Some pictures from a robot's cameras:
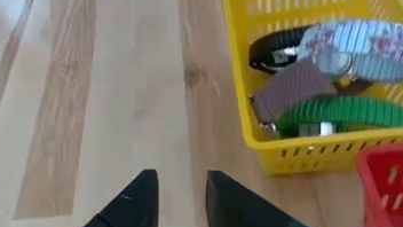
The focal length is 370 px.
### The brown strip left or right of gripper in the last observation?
left

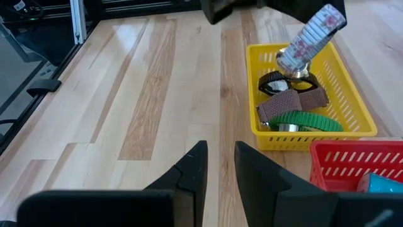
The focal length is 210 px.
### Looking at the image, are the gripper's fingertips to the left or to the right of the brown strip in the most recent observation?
left

